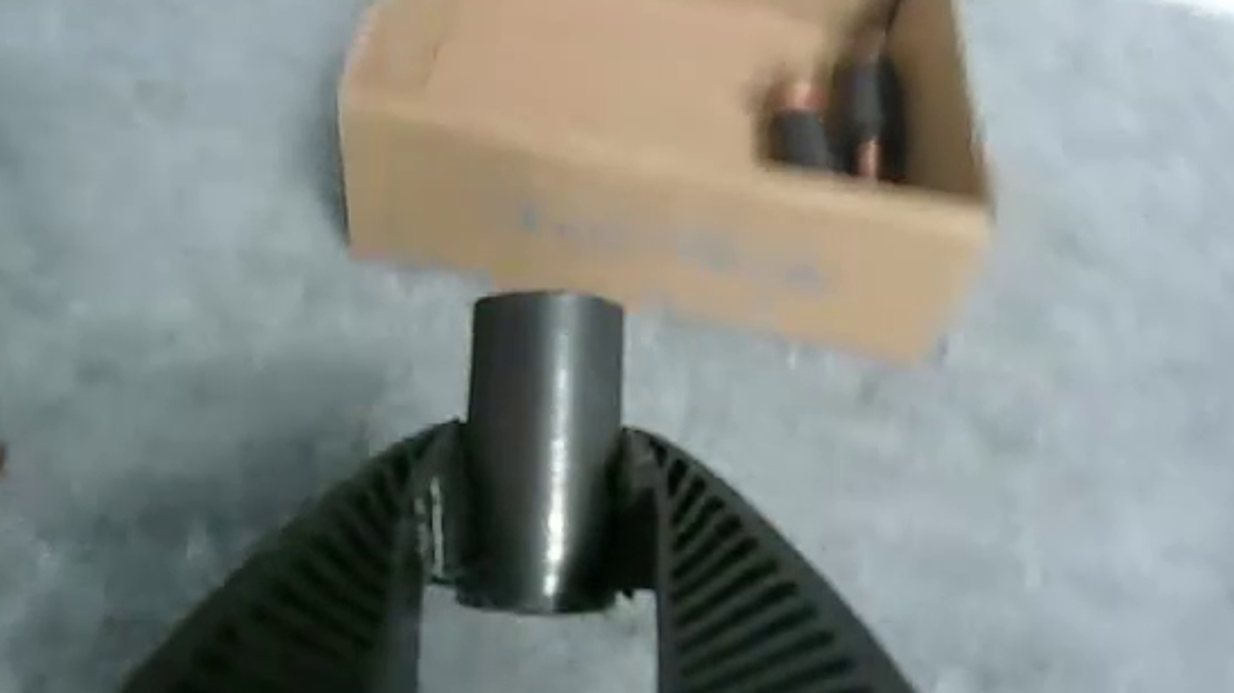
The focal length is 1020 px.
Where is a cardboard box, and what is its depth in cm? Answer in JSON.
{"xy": [585, 12], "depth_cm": 35.4}
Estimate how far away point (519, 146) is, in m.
0.229
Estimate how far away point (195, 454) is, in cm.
22.3
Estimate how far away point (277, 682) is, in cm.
8.2
